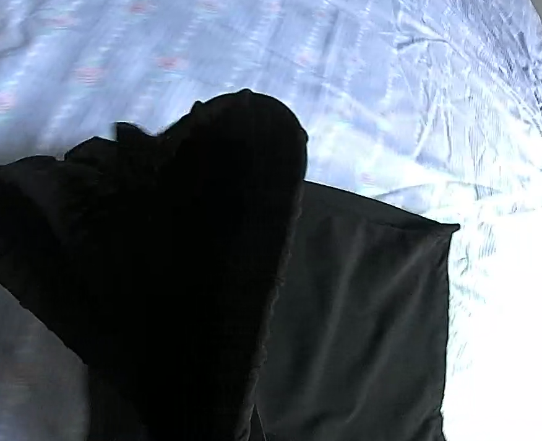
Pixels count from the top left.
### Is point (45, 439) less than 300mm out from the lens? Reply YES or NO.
YES.

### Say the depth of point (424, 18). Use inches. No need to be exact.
Approx. 21in.

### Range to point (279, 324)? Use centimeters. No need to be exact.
Approx. 29cm.

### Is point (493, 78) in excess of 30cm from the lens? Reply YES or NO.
YES.

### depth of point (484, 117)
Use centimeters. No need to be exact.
Approx. 55cm.

